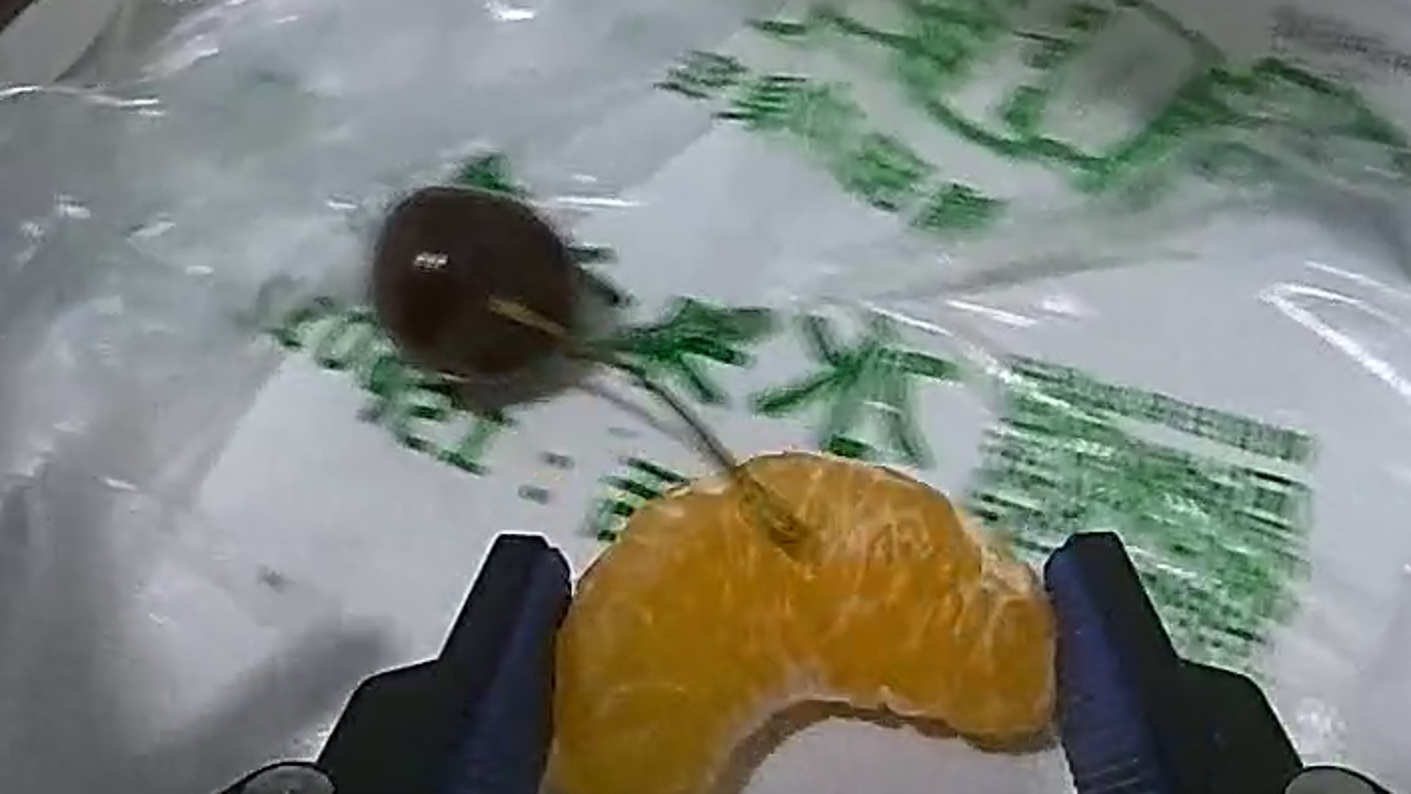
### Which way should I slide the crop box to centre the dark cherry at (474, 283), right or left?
left

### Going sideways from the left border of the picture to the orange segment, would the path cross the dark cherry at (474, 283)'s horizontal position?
yes

